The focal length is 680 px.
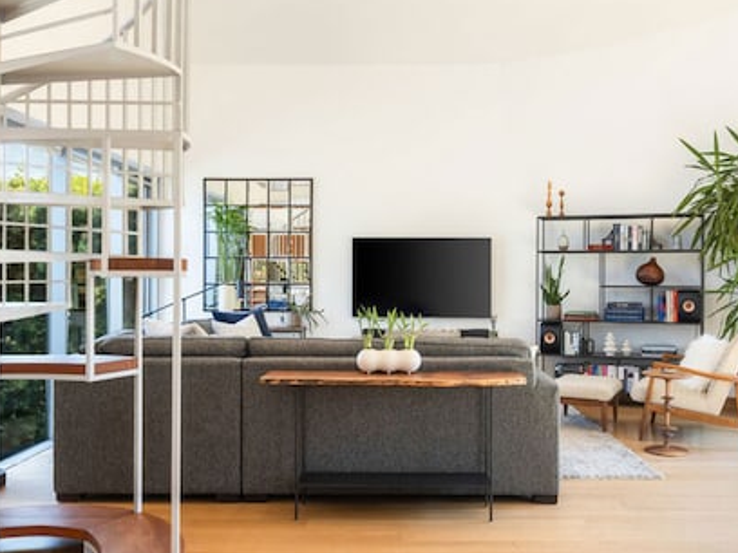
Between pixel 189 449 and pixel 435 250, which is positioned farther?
pixel 435 250

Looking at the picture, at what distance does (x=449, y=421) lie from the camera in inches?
139

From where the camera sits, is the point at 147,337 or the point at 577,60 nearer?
the point at 147,337

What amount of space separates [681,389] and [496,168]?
115 inches

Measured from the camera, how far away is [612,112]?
21.1 feet

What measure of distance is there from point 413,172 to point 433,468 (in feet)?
12.8

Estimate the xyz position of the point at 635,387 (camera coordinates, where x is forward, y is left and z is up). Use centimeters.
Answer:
(526, -212, -88)

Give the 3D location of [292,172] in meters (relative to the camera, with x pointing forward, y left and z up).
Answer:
(6.97, 0.77, 1.06)

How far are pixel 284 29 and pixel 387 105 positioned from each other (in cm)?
123

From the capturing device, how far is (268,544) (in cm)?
303

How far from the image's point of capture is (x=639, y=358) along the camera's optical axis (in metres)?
6.01

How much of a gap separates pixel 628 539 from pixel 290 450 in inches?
67.3

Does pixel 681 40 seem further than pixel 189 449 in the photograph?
Yes

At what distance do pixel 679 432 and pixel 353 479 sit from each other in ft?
9.80

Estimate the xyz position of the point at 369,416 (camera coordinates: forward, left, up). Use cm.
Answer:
(356, -1, -73)

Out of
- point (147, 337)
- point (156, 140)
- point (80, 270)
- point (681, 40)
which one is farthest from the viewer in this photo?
point (681, 40)

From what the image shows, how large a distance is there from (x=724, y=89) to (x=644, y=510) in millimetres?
4407

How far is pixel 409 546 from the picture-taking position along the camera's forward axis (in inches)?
117

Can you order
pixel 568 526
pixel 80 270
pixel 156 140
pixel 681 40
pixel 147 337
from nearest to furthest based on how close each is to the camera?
pixel 156 140, pixel 568 526, pixel 147 337, pixel 80 270, pixel 681 40

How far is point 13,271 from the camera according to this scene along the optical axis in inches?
184

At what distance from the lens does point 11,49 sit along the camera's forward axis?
13.8 feet

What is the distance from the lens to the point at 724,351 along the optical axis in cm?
470

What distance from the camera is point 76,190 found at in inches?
216
